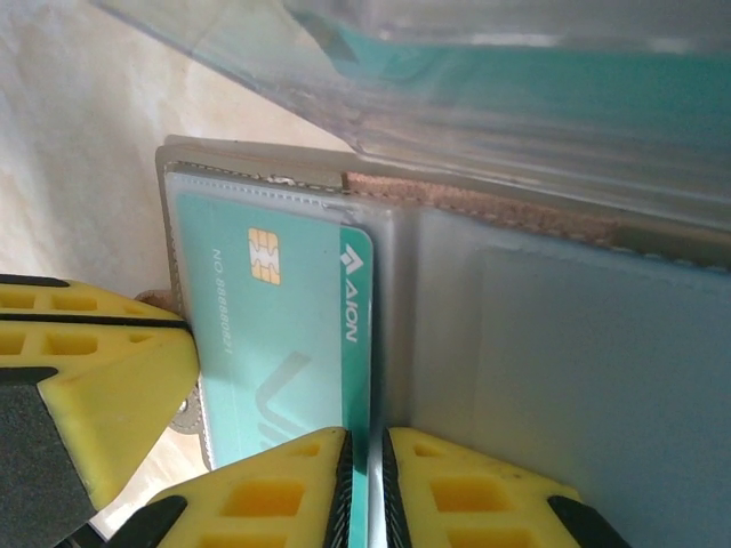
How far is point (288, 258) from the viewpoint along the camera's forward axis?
9.0cm

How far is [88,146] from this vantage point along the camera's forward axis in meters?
0.13

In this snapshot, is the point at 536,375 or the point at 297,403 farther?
the point at 297,403

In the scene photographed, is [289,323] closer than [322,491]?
No

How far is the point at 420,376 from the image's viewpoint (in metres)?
0.08

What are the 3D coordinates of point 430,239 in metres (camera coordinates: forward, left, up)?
(0.073, -0.010, 0.006)

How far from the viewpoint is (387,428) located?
0.283 feet

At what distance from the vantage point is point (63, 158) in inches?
5.60

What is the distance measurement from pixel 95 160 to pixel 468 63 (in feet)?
0.38

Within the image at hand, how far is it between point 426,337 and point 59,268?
0.16 metres

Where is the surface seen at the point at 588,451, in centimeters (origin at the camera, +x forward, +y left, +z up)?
(6.6, -3.3, -2.5)

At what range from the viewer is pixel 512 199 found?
65 millimetres

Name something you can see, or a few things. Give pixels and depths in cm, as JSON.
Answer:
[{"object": "teal credit card", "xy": [286, 331], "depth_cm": 9.7}]

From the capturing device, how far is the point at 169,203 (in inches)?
4.30

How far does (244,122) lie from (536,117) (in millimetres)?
58

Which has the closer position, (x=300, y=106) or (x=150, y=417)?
(x=300, y=106)

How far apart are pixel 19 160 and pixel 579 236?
18.9cm

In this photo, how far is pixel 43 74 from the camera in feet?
0.43
